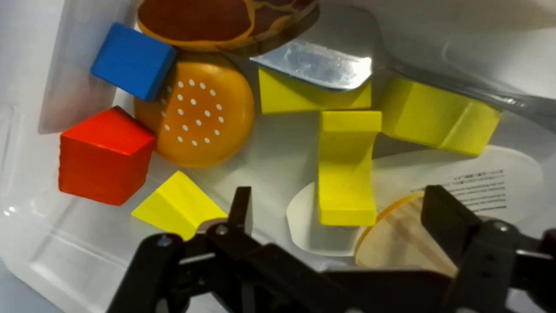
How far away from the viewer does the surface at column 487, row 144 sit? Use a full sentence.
The picture puts the surface at column 487, row 144 at a depth of 0.184 metres.
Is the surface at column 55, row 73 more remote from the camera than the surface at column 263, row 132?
no
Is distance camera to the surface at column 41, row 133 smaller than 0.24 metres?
yes
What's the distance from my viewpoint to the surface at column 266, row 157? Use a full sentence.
From the lens, the surface at column 266, row 157 is about 0.208 metres away.
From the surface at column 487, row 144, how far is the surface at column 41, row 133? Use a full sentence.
From the surface at column 487, row 144 to the surface at column 41, row 133 it is 0.239 metres.
